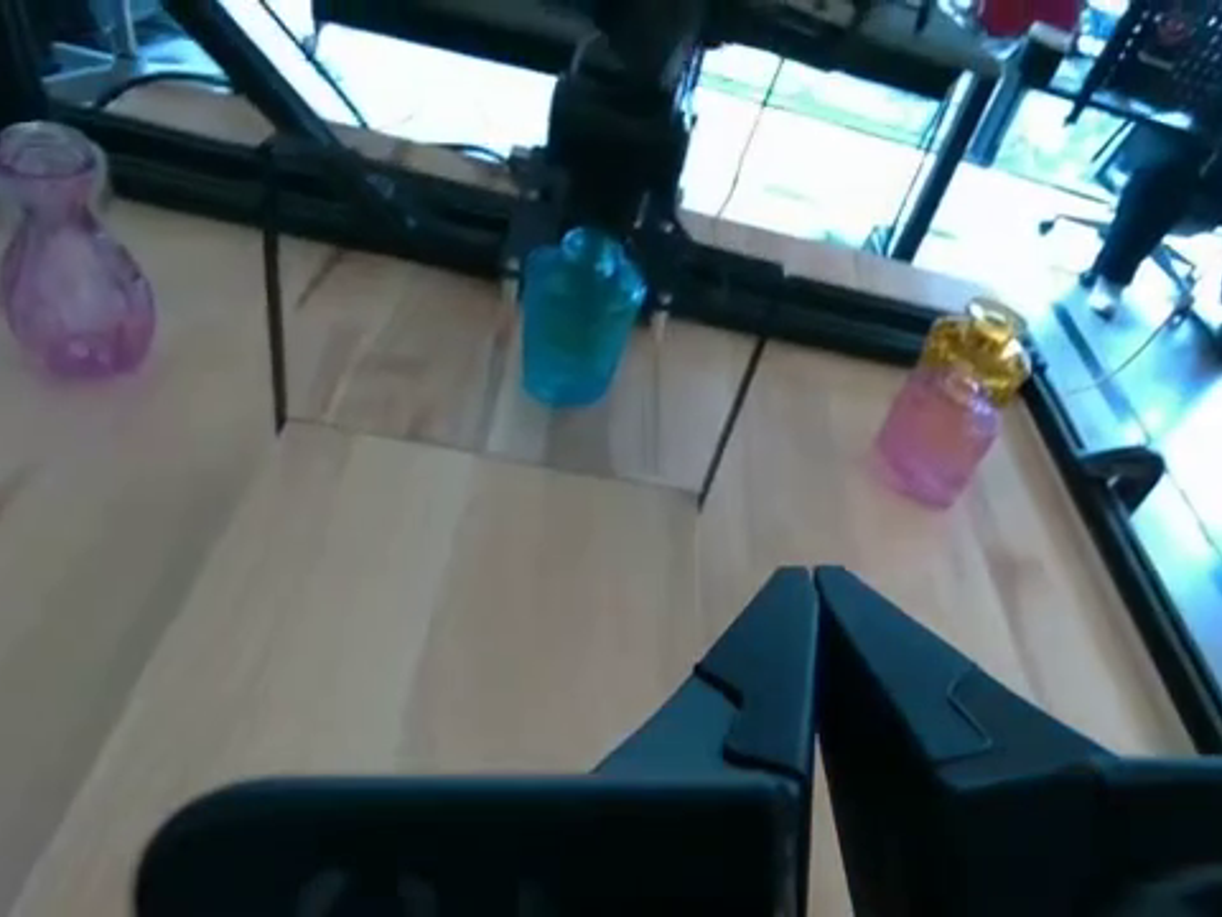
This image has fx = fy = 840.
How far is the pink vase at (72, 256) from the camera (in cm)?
38.7
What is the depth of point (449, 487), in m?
0.379
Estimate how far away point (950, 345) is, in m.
0.558
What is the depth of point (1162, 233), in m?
2.958
